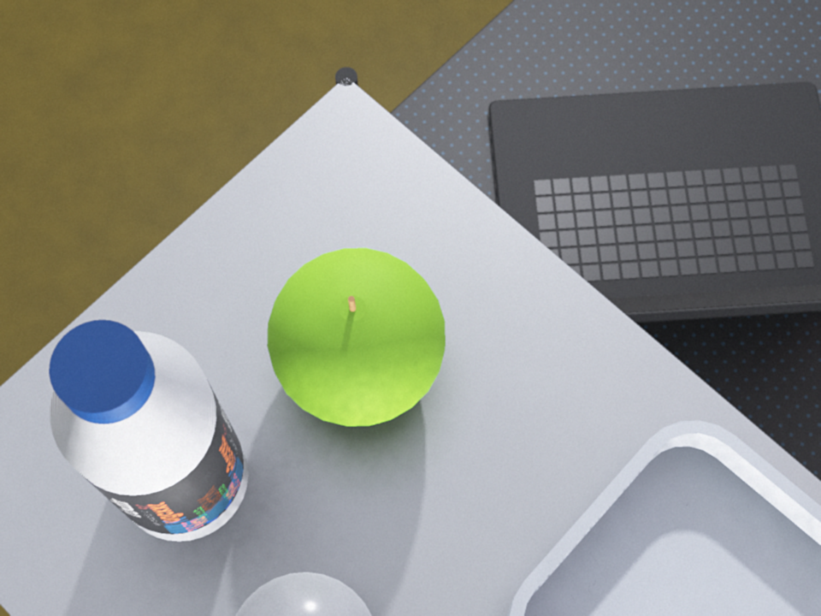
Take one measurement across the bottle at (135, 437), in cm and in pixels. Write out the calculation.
Physical size ≈ 5.2 cm
Opposite edges: (90, 482), (202, 371)
Size in pixels = √((202 − 90)² + (482 − 371)²) = 158 px
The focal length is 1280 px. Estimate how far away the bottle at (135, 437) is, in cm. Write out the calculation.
Depth = focal length × physical size ÷ size in pixels = 1280 × 5.2 ÷ 158 = 42.1 cm
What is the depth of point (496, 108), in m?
1.313
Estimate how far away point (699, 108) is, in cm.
131.1
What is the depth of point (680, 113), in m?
1.309
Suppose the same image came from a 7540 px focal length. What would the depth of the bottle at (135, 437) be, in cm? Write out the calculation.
Depth = focal length × physical size ÷ size in pixels = 7540 × 5.2 ÷ 158 = 248.2 cm
